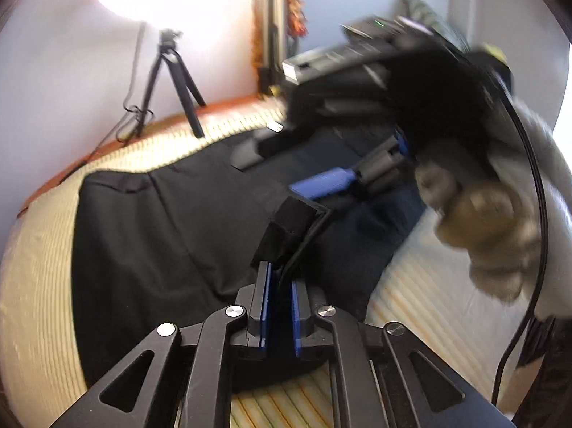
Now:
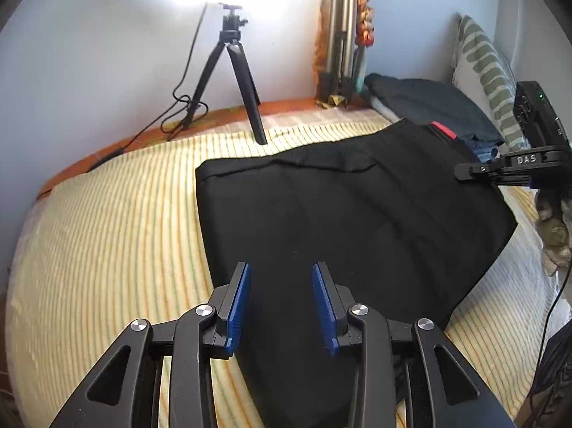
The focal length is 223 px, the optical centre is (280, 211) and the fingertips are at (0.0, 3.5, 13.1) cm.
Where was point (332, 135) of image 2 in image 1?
[266, 123]
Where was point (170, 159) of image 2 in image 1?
[126, 163]
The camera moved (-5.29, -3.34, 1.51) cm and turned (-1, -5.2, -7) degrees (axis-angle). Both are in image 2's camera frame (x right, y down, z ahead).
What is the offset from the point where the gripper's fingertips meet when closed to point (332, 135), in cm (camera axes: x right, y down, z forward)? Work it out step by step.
In image 1: (266, 123)
Lens distortion: too large to triangulate
Depth ≈ 32.0 cm
Right of the camera ≈ 7.8 cm
Down from the camera ≈ -11.5 cm
Offset = (right, down, depth) − fingertips = (7.8, -11.5, 32.0) − (0.0, 3.5, 13.1) = (7.8, -15.0, 18.9) cm
Between the fingers? no
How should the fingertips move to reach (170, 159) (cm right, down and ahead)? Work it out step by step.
In image 1: (126, 163)
Lens distortion: too large to triangulate
Depth ≈ 26.5 cm
Right of the camera ≈ -14.7 cm
Down from the camera ≈ -7.0 cm
Offset = (right, down, depth) − fingertips = (-14.7, -7.0, 26.5) − (0.0, 3.5, 13.1) = (-14.7, -10.5, 13.4) cm
Between the fingers? no
